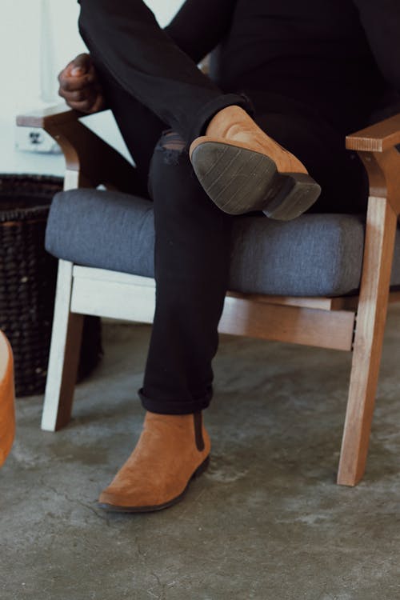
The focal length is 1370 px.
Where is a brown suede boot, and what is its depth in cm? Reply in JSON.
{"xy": [250, 169], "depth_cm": 211.1}
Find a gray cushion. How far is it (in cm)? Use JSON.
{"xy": [252, 252], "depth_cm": 238.7}
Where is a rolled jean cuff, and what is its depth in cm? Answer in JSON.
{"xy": [175, 405], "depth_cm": 237.2}
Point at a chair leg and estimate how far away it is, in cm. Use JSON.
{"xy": [62, 354], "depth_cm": 268.3}
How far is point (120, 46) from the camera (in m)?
2.37
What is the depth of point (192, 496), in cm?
240.4
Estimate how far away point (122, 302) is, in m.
2.58
